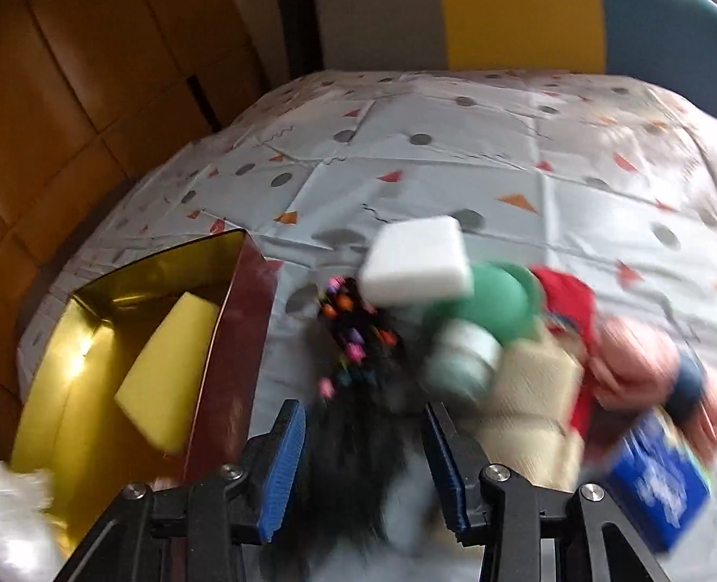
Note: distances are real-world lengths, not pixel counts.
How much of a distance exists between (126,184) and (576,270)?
96.6cm

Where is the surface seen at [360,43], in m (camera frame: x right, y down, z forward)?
(0.003, -0.672, 0.710)

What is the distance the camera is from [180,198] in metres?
0.446

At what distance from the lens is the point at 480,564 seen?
11.1 centimetres

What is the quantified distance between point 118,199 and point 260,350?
735mm

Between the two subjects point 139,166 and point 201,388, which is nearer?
point 201,388

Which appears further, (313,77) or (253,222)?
(313,77)

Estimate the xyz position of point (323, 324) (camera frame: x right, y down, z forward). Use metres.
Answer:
(-0.023, 0.023, 0.221)

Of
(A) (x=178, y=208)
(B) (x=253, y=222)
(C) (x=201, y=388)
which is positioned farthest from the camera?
(A) (x=178, y=208)

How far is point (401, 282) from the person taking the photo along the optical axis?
167mm

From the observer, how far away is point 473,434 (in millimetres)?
139

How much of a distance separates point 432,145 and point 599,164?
0.200 m

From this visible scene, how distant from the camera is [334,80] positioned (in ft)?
2.013

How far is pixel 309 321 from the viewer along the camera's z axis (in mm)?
226

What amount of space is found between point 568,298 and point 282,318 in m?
0.191

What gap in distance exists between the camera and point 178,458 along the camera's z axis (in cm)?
17.9

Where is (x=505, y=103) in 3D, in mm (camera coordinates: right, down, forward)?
(214, -284, 401)

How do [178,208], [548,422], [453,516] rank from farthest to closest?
1. [178,208]
2. [548,422]
3. [453,516]

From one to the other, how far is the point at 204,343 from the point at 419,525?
0.165 metres

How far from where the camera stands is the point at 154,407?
6.73 inches

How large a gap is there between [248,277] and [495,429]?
173mm

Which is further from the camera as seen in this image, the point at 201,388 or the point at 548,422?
the point at 201,388

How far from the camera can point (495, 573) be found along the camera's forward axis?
0.119 feet
